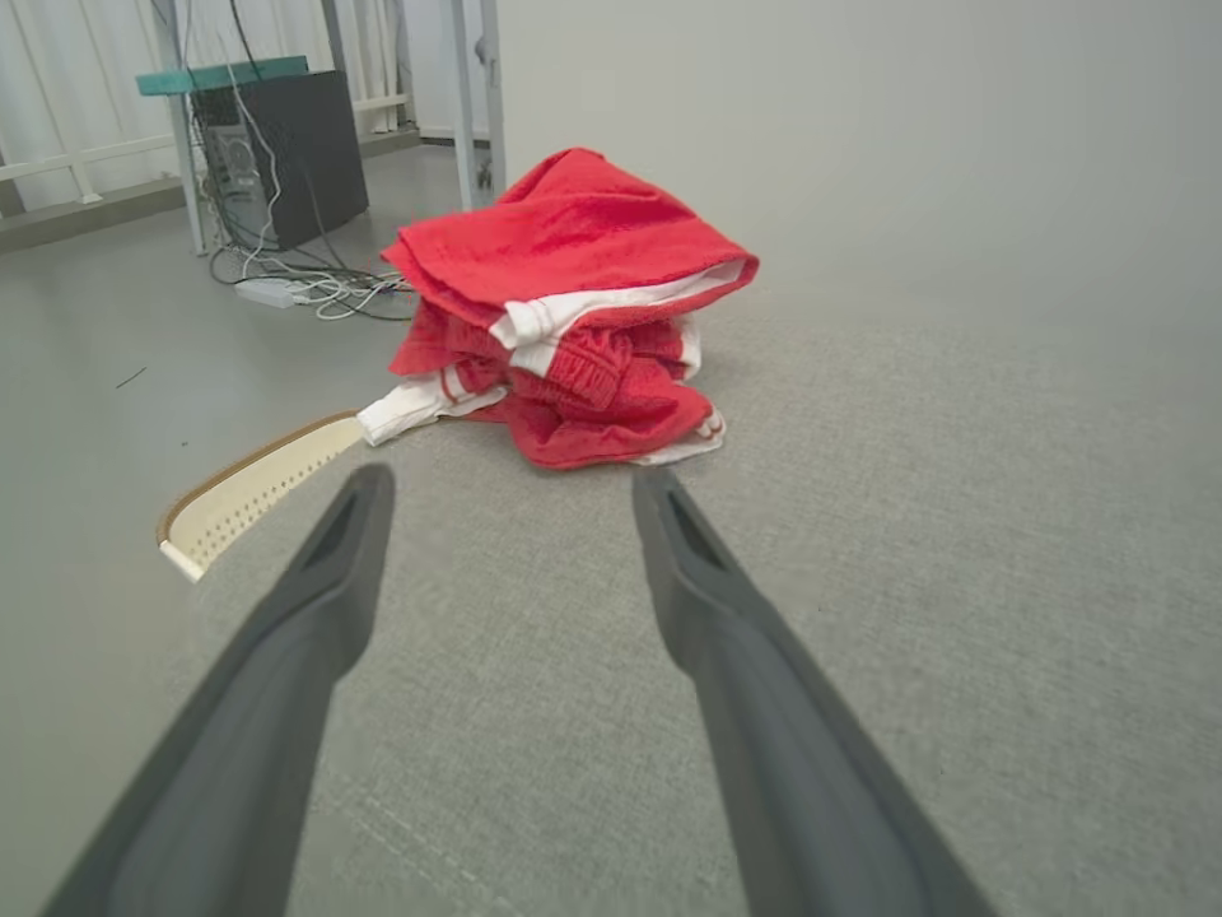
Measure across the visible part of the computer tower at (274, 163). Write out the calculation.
True size: about 40.9 cm
Endpoints: (210, 175), (358, 149)
Size in the image = sqrt((358 - 210)^2 + (175 - 149)^2) = 150 px
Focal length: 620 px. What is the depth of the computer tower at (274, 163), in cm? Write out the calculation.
Distance = focal length * true size / size in the image = 620 * 40.9 / 150 = 169.1 cm
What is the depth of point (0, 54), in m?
1.702
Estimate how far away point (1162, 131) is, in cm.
53.1
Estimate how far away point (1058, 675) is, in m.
0.188
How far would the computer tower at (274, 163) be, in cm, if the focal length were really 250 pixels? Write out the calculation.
Distance = focal length * true size / size in the image = 250 * 40.9 / 150 = 68.2 cm
